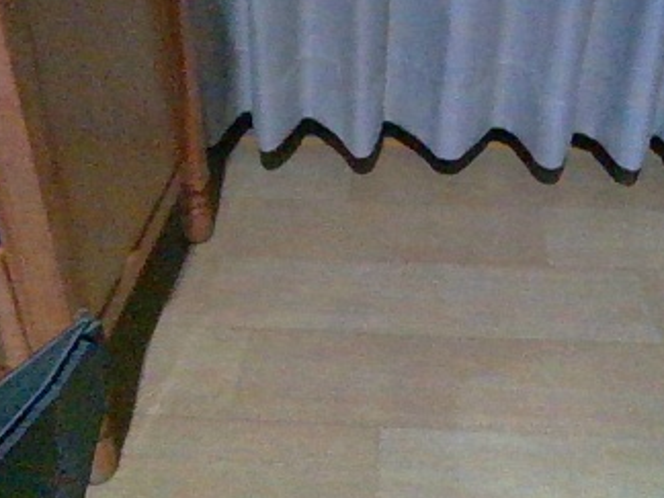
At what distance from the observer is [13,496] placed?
0.271ft

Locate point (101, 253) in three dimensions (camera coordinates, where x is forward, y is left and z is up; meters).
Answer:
(0.634, 0.175, -0.002)

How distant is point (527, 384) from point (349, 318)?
20.4 centimetres

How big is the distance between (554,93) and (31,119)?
0.719 metres

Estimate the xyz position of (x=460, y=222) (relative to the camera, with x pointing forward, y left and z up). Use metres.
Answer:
(1.041, -0.164, 0.035)

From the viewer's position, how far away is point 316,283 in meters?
0.955

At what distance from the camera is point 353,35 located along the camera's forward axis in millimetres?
1017

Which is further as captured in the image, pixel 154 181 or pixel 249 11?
pixel 249 11

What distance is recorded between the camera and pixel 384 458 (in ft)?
2.481

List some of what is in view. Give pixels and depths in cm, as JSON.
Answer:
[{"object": "pale wood-look floor", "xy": [529, 447], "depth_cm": 76.3}]

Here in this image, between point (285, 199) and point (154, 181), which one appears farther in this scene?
point (285, 199)

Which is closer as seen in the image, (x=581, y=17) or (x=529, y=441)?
(x=529, y=441)

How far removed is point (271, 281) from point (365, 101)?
27.8 cm

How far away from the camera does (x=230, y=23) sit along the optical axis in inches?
40.39

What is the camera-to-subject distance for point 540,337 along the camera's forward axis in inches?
34.71

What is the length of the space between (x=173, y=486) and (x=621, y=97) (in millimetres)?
722

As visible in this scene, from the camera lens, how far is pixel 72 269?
1.907 feet

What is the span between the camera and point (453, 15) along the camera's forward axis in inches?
38.34
